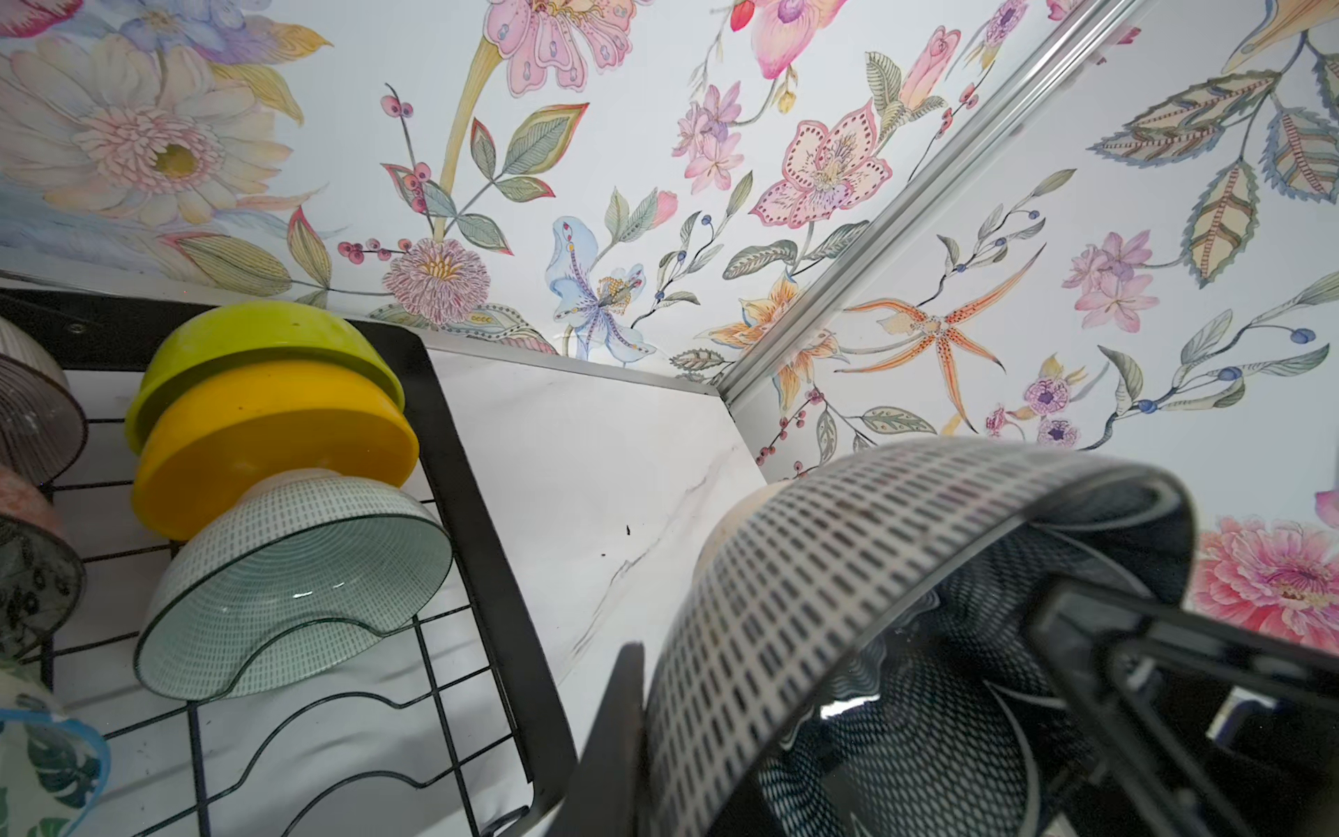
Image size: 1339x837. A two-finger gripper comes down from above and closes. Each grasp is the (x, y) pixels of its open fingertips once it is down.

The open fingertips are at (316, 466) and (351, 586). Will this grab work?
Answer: Yes

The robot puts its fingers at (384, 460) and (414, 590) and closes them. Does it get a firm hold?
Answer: Yes

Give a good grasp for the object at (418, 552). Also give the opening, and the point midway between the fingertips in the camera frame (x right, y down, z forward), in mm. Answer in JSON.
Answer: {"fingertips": [[307, 472], [333, 584]], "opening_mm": 52, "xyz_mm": [-151, 49, 207]}

